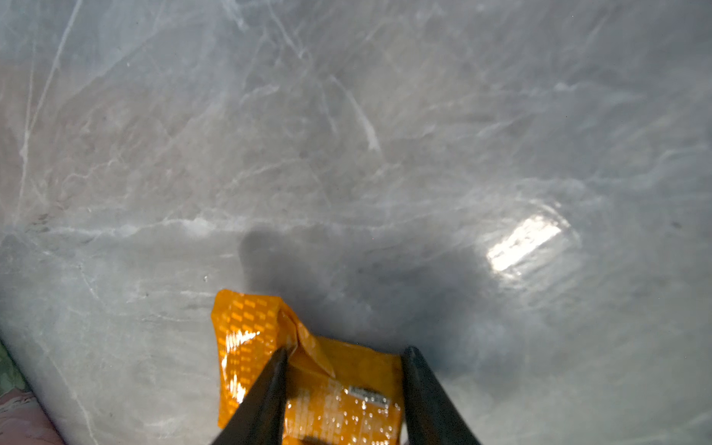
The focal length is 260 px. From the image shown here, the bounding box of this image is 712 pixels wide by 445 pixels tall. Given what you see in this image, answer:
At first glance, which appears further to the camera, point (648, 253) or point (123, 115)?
point (123, 115)

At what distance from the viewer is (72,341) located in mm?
144

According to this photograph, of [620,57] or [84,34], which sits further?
[84,34]

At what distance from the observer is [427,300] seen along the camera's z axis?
9.2 centimetres

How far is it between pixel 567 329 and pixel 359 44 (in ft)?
0.35

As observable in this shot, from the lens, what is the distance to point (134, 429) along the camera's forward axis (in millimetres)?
148

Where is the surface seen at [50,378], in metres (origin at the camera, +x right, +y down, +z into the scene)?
(-0.193, 0.093, 0.157)

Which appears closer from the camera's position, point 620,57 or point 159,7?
point 620,57

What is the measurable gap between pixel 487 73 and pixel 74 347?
23.9cm

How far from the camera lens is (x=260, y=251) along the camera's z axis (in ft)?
0.34

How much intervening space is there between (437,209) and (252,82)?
0.250 feet

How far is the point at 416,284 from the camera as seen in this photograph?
0.302ft

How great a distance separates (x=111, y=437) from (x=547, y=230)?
0.25 m

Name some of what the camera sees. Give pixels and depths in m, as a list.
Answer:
- crinkly orange foil packet [261, 329]: 0.088 m

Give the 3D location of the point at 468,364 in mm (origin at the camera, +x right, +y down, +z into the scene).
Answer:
(39, 46, 94)

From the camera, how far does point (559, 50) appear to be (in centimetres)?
7.0

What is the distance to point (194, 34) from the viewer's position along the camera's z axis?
8.9cm

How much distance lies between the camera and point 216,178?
10.0 cm
